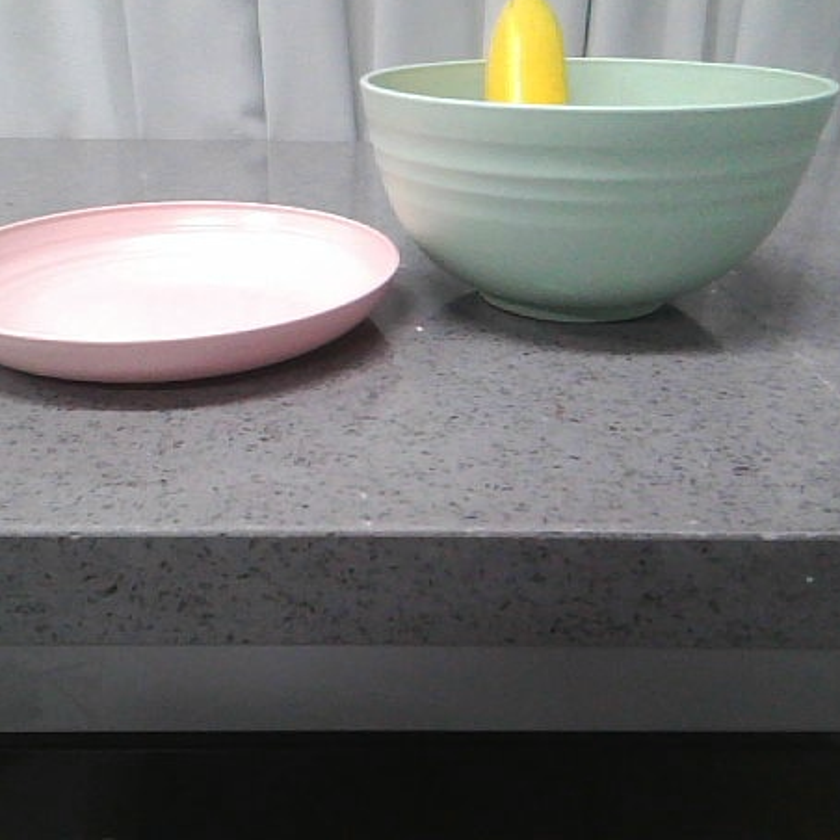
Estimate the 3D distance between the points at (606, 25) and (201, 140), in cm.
37.4
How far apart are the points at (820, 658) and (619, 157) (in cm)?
17.8
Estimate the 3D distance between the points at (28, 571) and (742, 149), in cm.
27.2
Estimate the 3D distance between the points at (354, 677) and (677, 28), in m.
0.72
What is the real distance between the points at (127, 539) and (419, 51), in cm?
66.2
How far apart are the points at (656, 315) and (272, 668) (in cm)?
22.9
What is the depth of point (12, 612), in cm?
26.3
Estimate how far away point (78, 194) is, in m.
0.88
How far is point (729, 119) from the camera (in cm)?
31.4
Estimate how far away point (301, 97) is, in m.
0.82
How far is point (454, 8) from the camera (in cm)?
81.2
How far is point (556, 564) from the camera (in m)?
0.25
